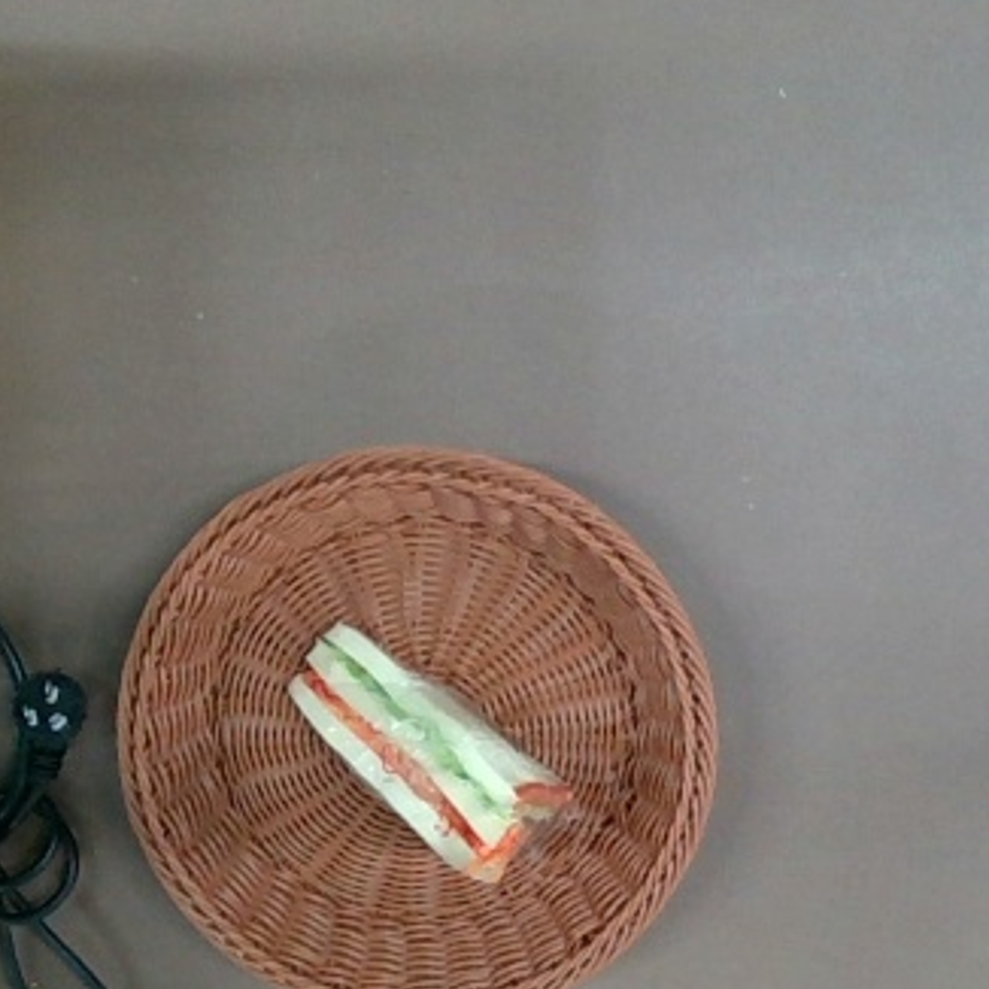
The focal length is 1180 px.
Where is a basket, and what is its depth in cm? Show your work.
Location: (474, 565)
Edge pixels: (119, 735), (714, 735)
Apparent span = 714 - 119 = 595 px
True span ≈ 28.9 cm
Depth = focal length * true span / apparent span = 1180 * 28.9 / 595 = 57.3 cm
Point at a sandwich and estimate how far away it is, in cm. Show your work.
Location: (420, 747)
Edge pixels: (376, 794), (460, 702)
Apparent span = sqrt((460 - 376)^2 + (794 - 702)^2) = 125 px
True span ≈ 5.7 cm
Depth = focal length * true span / apparent span = 1180 * 5.7 / 125 = 53.8 cm
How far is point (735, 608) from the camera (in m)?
0.617
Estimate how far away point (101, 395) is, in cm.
59.0
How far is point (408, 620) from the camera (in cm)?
60.0
